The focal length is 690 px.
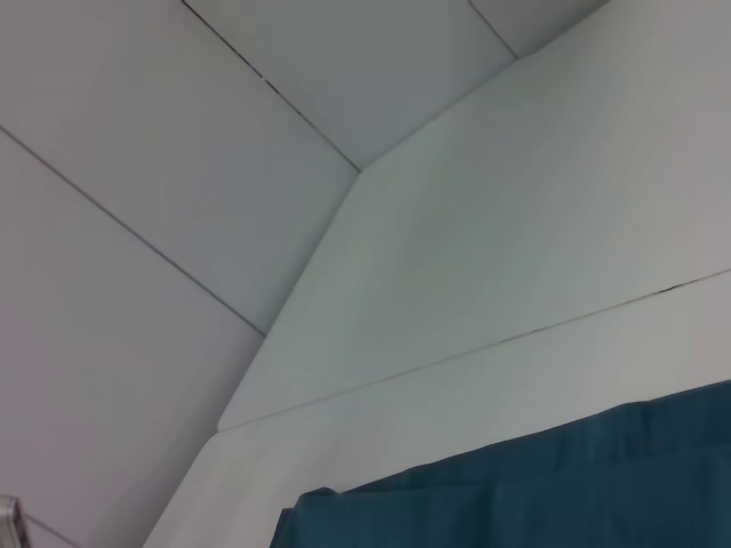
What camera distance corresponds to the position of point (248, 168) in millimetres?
1208

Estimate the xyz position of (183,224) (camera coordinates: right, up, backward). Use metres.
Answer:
(-0.304, 0.084, -1.117)

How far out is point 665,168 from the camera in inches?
22.41

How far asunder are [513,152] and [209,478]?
0.560 metres

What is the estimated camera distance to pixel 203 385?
3.520ft

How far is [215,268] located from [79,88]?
0.340 m

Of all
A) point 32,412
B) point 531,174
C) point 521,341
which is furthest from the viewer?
point 32,412

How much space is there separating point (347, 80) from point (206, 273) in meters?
0.405

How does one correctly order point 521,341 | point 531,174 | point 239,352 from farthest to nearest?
point 239,352 > point 531,174 > point 521,341

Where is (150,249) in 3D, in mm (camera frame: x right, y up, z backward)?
(-345, 42, -1078)

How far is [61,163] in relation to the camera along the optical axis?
1025 mm

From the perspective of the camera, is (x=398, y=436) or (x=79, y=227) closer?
(x=398, y=436)

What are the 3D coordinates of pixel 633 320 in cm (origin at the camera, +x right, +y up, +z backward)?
(17.8, -3.0, -47.6)

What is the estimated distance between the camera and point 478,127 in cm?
100.0

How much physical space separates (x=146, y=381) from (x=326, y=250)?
0.360 m

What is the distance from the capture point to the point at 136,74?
112.1cm

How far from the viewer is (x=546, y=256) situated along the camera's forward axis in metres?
0.619

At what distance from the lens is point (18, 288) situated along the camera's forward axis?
3.138ft

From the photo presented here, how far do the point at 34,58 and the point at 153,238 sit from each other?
0.310m

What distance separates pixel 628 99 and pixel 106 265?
748 mm

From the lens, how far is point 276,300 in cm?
118.2

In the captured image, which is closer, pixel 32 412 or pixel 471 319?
pixel 471 319
